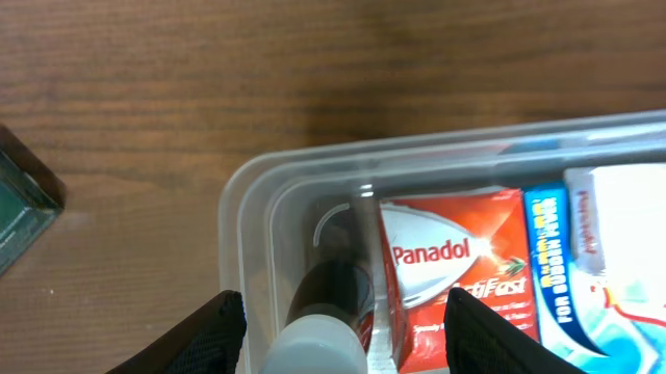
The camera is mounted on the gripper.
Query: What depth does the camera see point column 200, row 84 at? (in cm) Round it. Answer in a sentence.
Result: I'd say 21 cm.
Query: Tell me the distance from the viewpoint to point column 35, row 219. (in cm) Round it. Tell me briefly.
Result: Around 20 cm.
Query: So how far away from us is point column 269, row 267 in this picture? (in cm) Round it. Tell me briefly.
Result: Looks like 20 cm.
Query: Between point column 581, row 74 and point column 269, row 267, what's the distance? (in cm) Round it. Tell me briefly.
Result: 22 cm
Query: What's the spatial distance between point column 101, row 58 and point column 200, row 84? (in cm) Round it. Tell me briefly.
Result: Somewhere around 7 cm.
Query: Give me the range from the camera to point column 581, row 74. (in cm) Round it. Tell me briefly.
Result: Depth: 20 cm.
